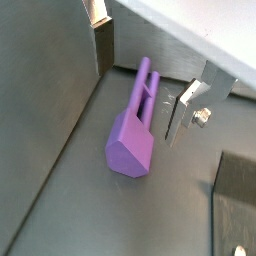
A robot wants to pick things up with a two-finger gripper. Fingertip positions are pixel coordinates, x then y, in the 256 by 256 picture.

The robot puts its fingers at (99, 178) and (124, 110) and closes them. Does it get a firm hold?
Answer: Yes

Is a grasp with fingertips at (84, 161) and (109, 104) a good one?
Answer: No

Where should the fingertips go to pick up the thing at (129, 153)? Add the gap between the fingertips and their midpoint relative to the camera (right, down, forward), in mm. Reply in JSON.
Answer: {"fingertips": [[116, 179], [139, 117]], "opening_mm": 78, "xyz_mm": [5, 16, 204]}

